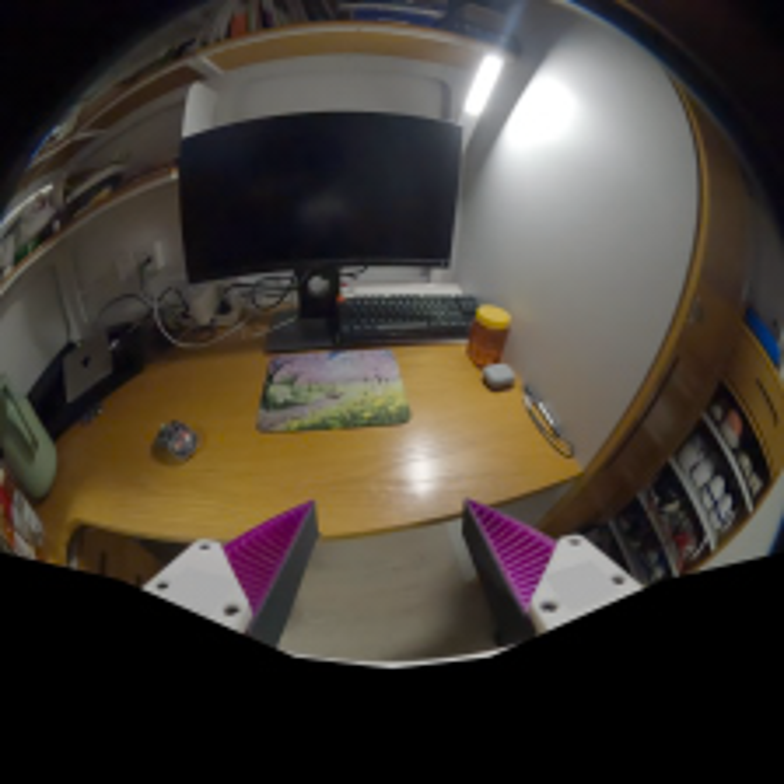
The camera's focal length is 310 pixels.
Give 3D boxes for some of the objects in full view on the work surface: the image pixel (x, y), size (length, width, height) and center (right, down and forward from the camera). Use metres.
- clear glass ashtray: [173, 442], [0.109, 0.058, 0.028], [-0.371, 0.085, 0.414] m

